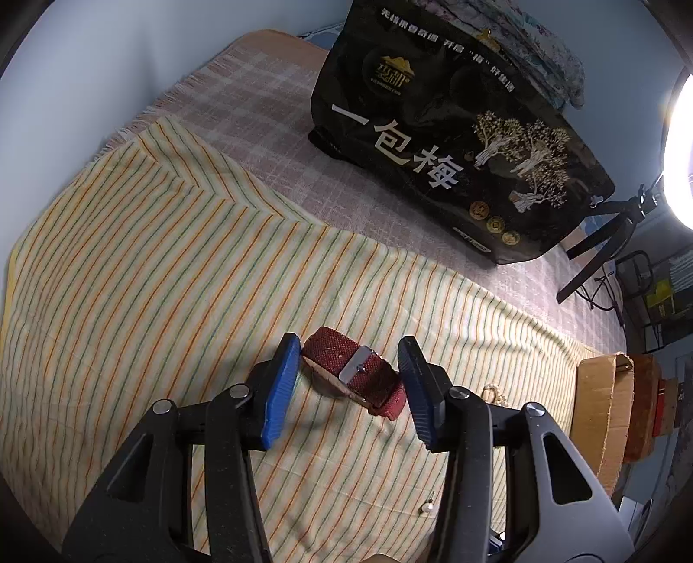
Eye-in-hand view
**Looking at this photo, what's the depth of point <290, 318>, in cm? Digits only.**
15.6

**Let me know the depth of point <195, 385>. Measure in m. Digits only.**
0.123

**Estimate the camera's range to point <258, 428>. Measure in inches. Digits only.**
2.5

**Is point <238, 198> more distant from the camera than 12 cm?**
yes

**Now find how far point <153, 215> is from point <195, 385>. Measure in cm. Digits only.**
11.3

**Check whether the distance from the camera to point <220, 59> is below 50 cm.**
yes

